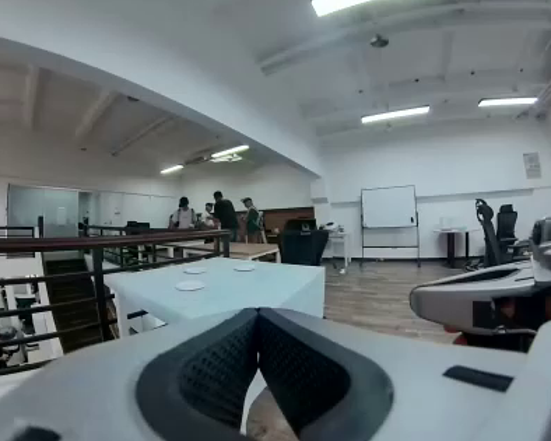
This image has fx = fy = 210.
Checking: how far is the distant table @ (225, 289) from my camera right now?
Options: 1.51 meters | 2.30 meters | 0.99 meters

0.99 meters

Which one is deeper in the image, the spot at pixel (207, 35) or the spot at pixel (175, 191)?
Options: the spot at pixel (175, 191) | the spot at pixel (207, 35)

the spot at pixel (175, 191)

Work out whether the spot at pixel (144, 27) or the spot at pixel (102, 42) is the more distant one.
Options: the spot at pixel (102, 42) | the spot at pixel (144, 27)

the spot at pixel (144, 27)

Could you work out the distance between the spot at pixel (175, 191) and the distant table @ (225, 289)?
Options: 6.47 meters | 3.41 meters | 12.26 meters

6.47 meters

